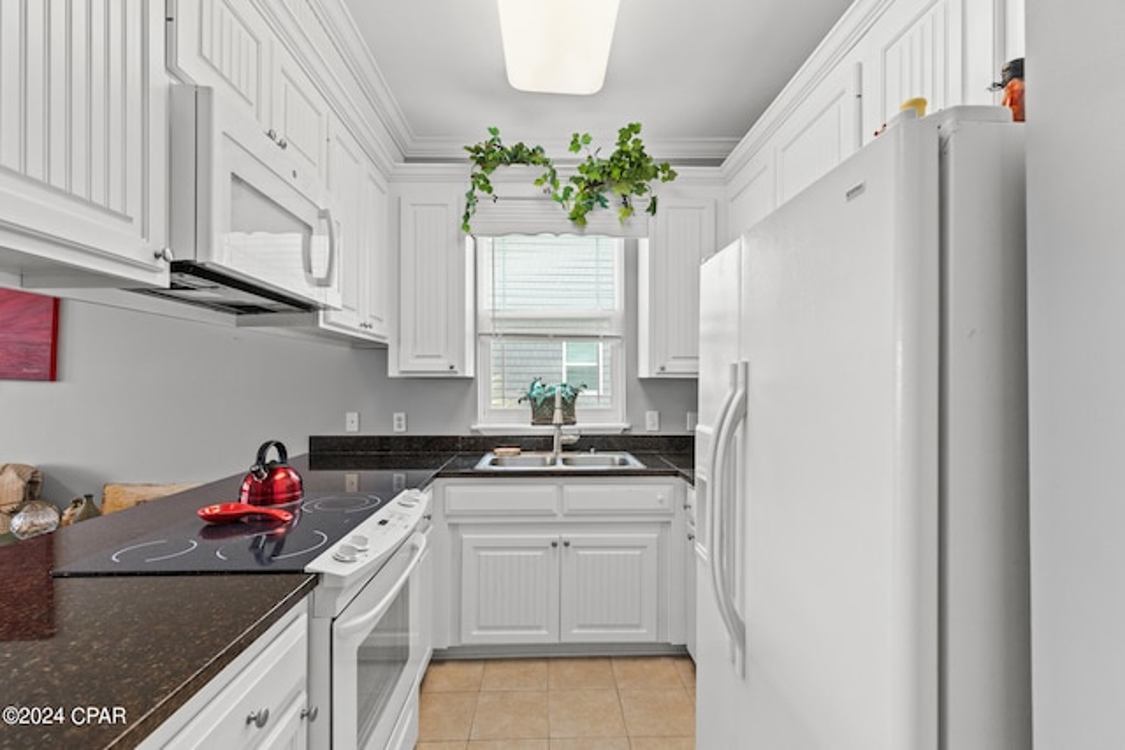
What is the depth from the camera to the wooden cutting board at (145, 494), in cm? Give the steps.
Edge pixels: (100, 509), (194, 484)
True size across the line of sight ~ 38.7 cm
Size in pixels = sqrt((194 - 100)**2 + (509 - 484)**2) = 97 px
Focal length ~ 590 px
Depth = focal length * true size / size in pixels = 590 * 38.7 / 97 = 235.4 cm
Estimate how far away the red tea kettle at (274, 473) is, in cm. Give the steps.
Edge pixels: (270, 439), (270, 506)
True size across the line of sight ~ 20.2 cm
Size in pixels = 506 - 439 = 67 px
Depth = focal length * true size / size in pixels = 590 * 20.2 / 67 = 177.9 cm
